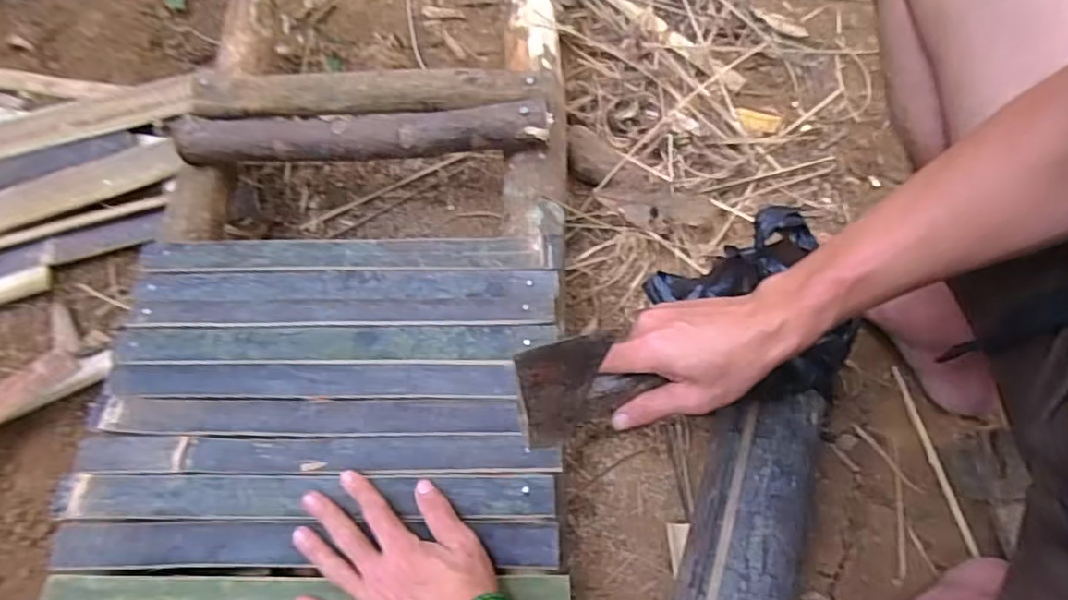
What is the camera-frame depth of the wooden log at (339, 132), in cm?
65.7
